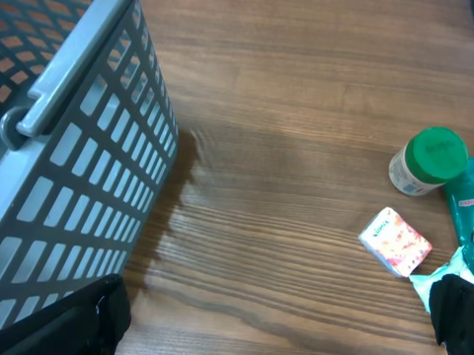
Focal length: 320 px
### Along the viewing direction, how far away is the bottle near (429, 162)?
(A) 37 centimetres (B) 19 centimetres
(A) 37 centimetres

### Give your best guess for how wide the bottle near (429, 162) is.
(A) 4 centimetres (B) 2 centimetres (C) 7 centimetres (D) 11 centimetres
(C) 7 centimetres

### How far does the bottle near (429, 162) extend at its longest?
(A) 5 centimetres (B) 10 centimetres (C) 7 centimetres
(B) 10 centimetres

